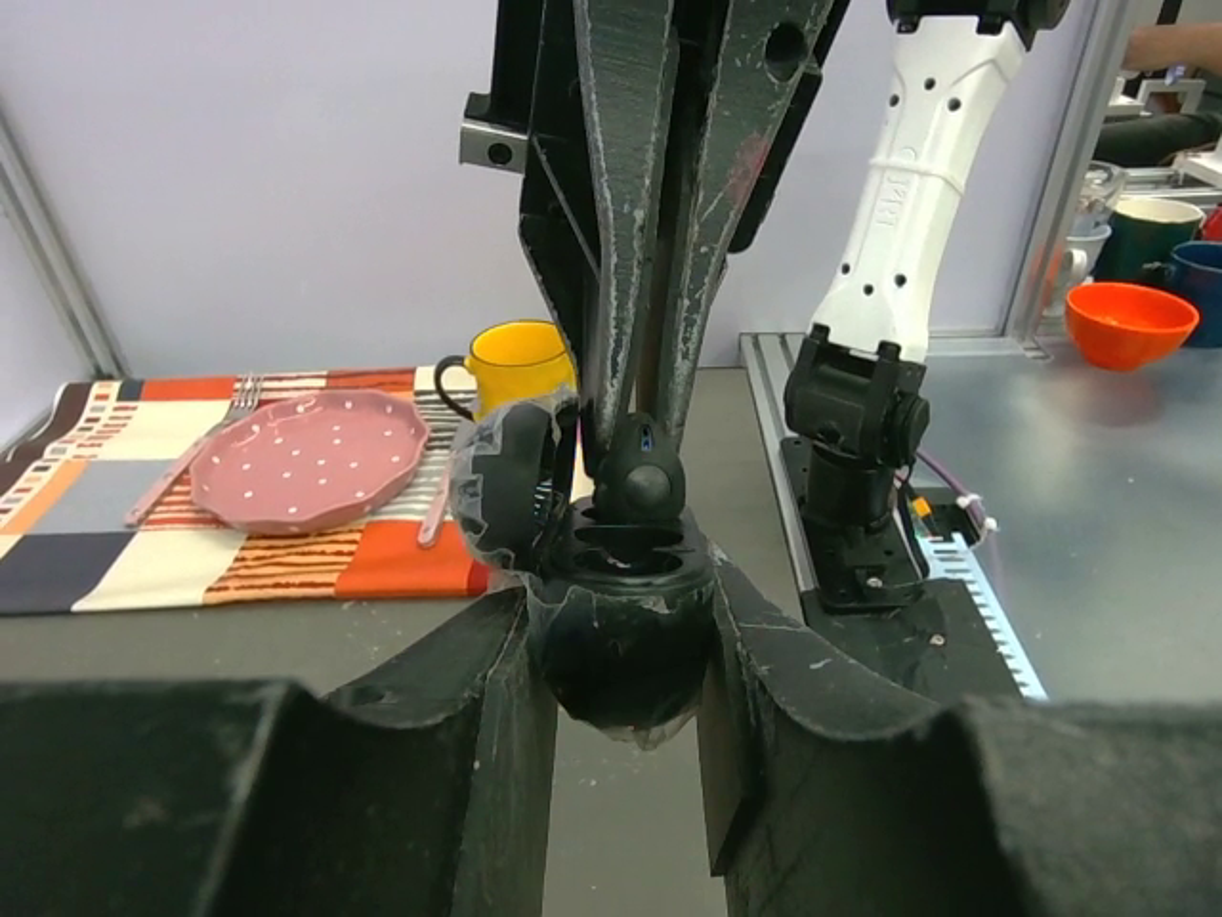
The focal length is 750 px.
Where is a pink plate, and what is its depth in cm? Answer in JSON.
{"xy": [312, 463], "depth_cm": 64.3}
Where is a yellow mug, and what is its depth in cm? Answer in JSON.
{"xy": [520, 362], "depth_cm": 67.0}
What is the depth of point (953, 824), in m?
0.035
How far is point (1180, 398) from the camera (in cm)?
70.3
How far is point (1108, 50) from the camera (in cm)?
66.5
